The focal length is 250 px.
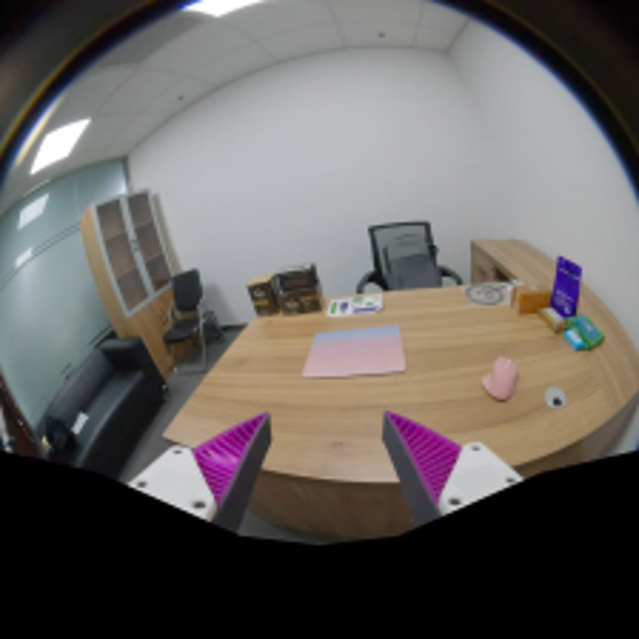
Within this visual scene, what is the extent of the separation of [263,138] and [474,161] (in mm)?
1740

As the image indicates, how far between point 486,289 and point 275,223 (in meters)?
1.748

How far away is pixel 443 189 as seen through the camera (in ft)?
5.169

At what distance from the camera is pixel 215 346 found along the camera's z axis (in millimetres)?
2454

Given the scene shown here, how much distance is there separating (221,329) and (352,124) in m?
2.411

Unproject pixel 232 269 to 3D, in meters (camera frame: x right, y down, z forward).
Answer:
(-0.862, -0.486, 2.330)

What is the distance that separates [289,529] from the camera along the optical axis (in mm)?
769

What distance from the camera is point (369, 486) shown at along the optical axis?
0.347 meters

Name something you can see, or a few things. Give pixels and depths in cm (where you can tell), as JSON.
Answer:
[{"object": "purple box", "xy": [566, 286]}, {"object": "wooden table", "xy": [343, 415], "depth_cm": 48.7}, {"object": "pink mouse mat", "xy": [355, 355], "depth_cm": 65.8}, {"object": "cabinet", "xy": [129, 252], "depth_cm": 175.6}, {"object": "dark sofa", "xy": [101, 409]}]

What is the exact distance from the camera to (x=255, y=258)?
2224 millimetres

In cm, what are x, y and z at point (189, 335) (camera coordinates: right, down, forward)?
(-115.0, 14.4, 199.4)

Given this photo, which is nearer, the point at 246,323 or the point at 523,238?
the point at 523,238

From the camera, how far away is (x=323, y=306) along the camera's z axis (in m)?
0.966

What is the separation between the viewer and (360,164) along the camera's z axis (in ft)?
5.368

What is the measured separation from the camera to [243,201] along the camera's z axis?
1.970 m

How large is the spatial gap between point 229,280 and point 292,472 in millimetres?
2295

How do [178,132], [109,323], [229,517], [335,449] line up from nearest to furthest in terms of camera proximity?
1. [229,517]
2. [335,449]
3. [178,132]
4. [109,323]

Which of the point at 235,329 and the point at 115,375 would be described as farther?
the point at 235,329
